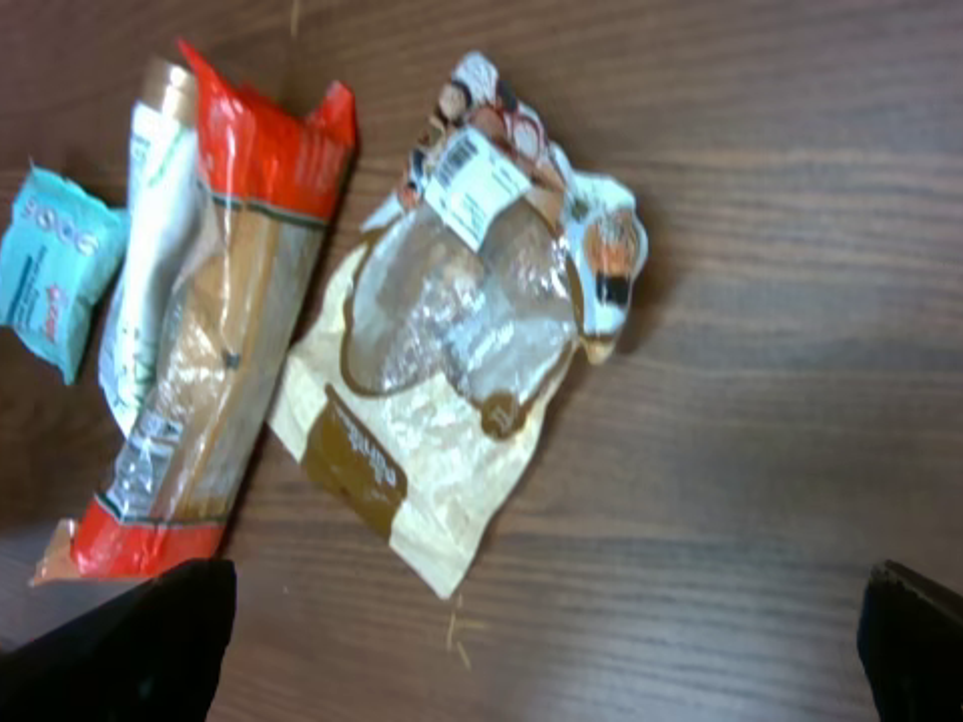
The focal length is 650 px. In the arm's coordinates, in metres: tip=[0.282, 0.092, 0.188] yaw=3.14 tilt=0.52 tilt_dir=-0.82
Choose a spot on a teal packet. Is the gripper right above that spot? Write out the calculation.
Teal packet: pixel (63, 241)
Going straight down, the gripper lands at: (712, 415)
Offset right in the picture ≈ -0.390 m
Offset up in the picture ≈ 0.087 m
Picture right, in the arm's axes = (cos(yaw), sin(yaw)) = (cos(3.14), sin(3.14)) = (-1.000, 0.002)
Picture up, in the arm's axes = (-sin(yaw), cos(yaw)) = (-0.002, -1.000)
Move = offset right × picture right + offset up × picture up = -0.390 × (-1.000, 0.002) + 0.087 × (-0.002, -1.000) = (0.390, -0.088) m
Target = tip + move = (0.282, 0.092) + (0.390, -0.088) = (0.672, 0.004) m
Length of the move = √(0.390² + (-0.088)²) = 0.400 m
Lined up (within 0.02 m)? 0.400 ≥ 0.02, so no
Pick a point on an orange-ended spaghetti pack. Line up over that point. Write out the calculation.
Orange-ended spaghetti pack: pixel (273, 157)
Going straight down, the gripper lands at: (712, 415)
Offset right in the picture ≈ -0.200 m
Offset up in the picture ≈ 0.117 m
Picture right, in the arm's axes = (cos(yaw), sin(yaw)) = (cos(3.14), sin(3.14)) = (-1.000, 0.002)
Picture up, in the arm's axes = (-sin(yaw), cos(yaw)) = (-0.002, -1.000)
Move = offset right × picture right + offset up × picture up = -0.200 × (-1.000, 0.002) + 0.117 × (-0.002, -1.000) = (0.200, -0.117) m
Target = tip + move = (0.282, 0.092) + (0.200, -0.117) = (0.482, -0.025) m
Length of the move = √(0.200² + (-0.117)²) = 0.232 m
Lined up already (within 0.02 m)? 0.232 ≥ 0.02, so no
